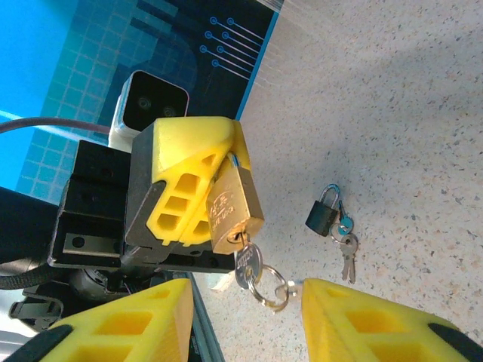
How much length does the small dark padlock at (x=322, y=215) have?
~5.2 centimeters
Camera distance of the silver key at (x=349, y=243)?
~25.8 centimeters
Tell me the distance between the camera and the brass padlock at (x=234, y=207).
~10.5 centimeters
